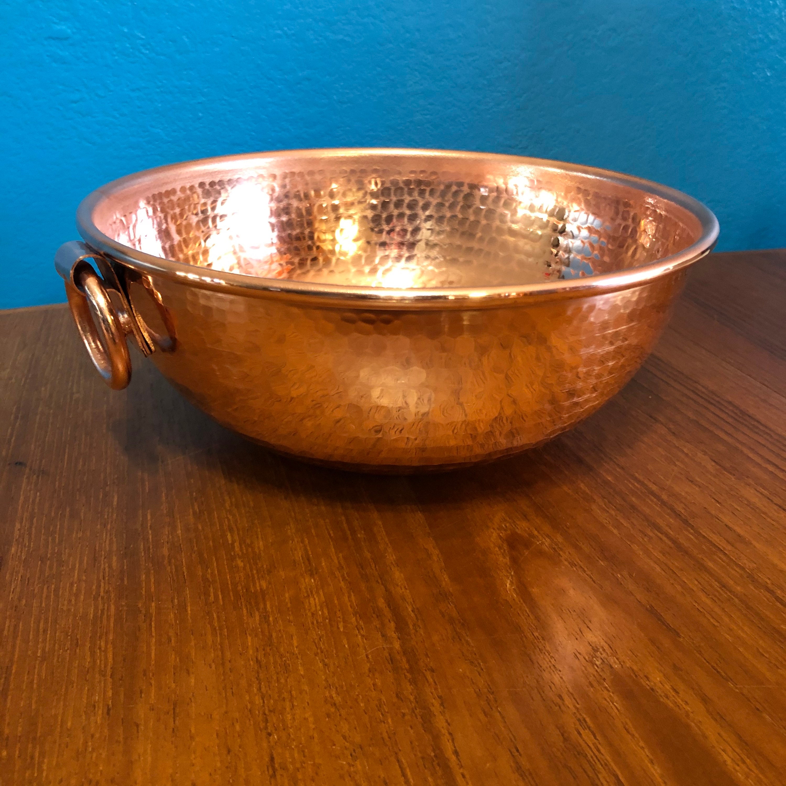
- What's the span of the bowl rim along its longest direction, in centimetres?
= 24.1
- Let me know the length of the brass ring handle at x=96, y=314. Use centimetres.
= 6.4
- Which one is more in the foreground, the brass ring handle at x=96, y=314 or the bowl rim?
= bowl rim
